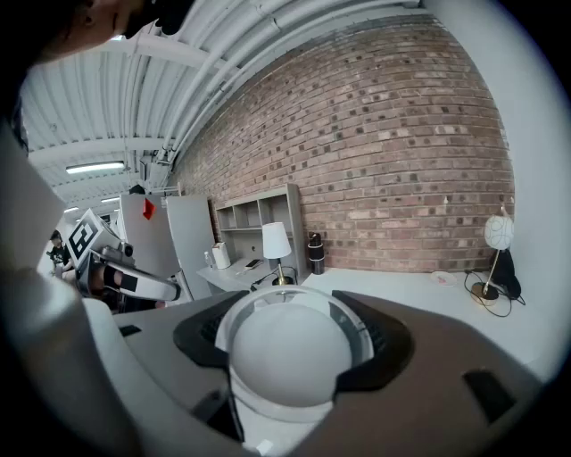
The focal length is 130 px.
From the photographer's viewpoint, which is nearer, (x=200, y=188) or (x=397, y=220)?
(x=397, y=220)

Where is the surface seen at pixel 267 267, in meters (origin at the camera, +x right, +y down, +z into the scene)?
(-0.163, 0.333, 1.077)

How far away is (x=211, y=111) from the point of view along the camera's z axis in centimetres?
130.6

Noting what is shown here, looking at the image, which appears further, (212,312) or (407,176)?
(407,176)

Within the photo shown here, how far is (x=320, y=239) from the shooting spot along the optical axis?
31.20 inches

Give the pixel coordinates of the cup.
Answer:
(291,356)

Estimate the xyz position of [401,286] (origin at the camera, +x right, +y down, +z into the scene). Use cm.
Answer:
(57.2, 29.5, 52.0)

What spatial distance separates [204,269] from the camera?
117.0cm

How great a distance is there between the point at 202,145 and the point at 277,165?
1.53 metres

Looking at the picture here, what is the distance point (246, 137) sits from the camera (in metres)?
1.08

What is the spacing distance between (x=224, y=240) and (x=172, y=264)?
2.312 ft

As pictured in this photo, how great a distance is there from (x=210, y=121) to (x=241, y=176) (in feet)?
3.76

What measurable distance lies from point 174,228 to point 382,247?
6.184ft

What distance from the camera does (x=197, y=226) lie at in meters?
1.48

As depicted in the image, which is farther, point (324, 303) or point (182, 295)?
point (182, 295)

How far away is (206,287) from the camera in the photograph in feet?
5.00

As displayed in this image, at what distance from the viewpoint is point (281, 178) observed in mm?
961

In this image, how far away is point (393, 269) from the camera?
64.4cm
